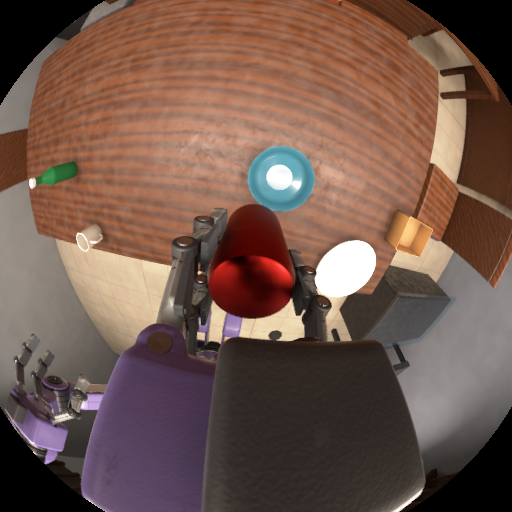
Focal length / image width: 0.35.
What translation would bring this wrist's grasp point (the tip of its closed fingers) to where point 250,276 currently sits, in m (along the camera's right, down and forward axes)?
(-0.002, 0.007, -0.039)

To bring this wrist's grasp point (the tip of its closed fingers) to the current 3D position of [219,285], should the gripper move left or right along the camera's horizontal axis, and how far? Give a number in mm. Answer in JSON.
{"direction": "left", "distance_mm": 24}

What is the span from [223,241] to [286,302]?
6.6 cm

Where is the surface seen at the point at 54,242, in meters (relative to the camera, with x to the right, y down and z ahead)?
(-2.849, -0.191, 1.354)

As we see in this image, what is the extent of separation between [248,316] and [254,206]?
4.56 inches

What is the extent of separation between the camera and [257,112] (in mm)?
366

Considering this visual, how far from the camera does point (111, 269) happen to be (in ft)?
5.254

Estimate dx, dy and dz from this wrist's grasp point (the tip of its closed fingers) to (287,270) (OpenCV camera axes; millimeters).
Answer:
(21, 3, -40)

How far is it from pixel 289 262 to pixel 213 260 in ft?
0.171

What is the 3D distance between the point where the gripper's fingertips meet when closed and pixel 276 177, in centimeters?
37.9

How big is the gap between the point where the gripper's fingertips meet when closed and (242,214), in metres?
0.051

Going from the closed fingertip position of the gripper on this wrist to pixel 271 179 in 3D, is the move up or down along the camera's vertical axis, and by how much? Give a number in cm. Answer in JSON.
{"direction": "up", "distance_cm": 21.6}

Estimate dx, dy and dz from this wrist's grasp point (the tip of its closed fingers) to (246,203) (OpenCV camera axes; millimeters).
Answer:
(-26, -158, 348)

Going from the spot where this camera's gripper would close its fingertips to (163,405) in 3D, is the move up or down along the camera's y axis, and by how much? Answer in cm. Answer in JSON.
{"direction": "down", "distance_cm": 2.6}

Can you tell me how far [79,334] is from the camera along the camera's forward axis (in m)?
1.857

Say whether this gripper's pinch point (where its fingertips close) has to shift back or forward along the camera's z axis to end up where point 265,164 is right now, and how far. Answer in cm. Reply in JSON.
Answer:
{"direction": "forward", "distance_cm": 27.7}

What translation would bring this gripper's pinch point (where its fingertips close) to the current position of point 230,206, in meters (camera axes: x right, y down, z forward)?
(-0.073, -0.151, 0.352)

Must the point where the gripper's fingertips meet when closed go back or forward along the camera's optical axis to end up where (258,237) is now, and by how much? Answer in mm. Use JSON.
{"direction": "back", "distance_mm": 31}

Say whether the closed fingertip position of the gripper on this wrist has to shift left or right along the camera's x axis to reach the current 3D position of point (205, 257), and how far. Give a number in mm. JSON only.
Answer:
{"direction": "left", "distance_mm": 27}

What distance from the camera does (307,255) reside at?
0.592m
